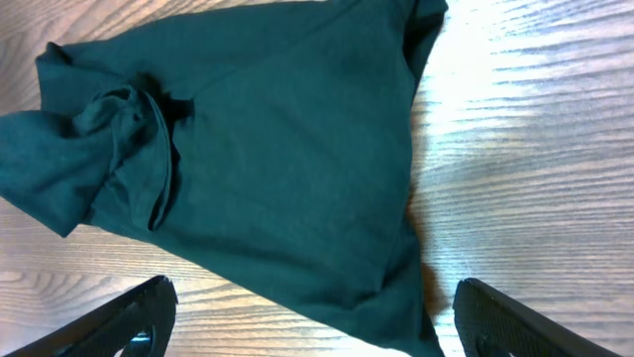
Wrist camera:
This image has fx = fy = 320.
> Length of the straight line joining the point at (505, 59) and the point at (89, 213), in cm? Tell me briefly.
Looks like 39.9 centimeters.
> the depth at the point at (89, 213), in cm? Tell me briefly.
34.0 centimeters.
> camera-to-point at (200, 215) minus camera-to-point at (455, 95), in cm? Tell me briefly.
Roughly 8.6 centimeters.
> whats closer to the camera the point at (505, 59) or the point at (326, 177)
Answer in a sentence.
The point at (505, 59) is nearer.
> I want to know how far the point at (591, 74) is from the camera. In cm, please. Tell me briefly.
17.5 centimeters, roughly.
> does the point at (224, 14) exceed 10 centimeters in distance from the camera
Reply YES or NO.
YES
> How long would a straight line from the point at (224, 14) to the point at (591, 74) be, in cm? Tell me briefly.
About 24.6 centimeters apart.
